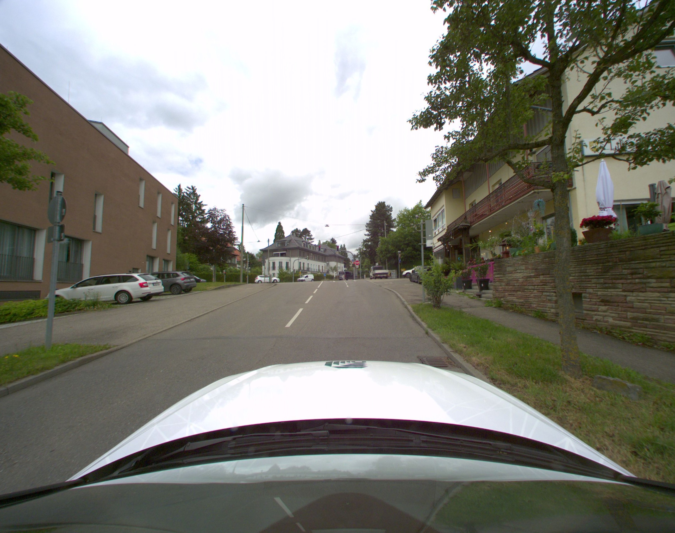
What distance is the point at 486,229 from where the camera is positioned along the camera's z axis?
16057mm

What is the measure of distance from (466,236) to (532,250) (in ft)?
26.7

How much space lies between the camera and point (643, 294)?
15.8 feet

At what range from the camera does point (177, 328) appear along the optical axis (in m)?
7.06

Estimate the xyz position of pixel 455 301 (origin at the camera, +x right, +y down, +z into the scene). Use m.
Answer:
(4.69, 1.49, 10.49)

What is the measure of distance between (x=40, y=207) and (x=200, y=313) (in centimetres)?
1111

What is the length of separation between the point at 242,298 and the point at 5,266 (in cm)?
995

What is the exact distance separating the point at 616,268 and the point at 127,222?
1055 inches

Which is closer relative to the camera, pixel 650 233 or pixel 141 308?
pixel 650 233

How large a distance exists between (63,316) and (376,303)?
39.9ft

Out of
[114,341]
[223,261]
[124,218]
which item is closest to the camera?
[114,341]

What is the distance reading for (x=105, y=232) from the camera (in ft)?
56.2

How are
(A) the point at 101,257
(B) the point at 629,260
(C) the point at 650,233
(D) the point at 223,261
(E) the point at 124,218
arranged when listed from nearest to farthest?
(C) the point at 650,233, (B) the point at 629,260, (A) the point at 101,257, (E) the point at 124,218, (D) the point at 223,261

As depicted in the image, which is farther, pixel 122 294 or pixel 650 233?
pixel 122 294

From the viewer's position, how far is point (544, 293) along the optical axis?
7092 millimetres

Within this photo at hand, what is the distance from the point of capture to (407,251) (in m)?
36.9

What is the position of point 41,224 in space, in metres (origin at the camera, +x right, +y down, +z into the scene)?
(-14.99, -2.01, 12.57)

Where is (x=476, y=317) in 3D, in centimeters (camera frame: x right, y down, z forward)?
(351, 135, 662)

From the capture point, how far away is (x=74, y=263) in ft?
50.9

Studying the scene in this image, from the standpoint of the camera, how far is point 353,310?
9.20 m

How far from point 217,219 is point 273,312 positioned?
21.1m

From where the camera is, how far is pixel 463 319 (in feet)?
19.3
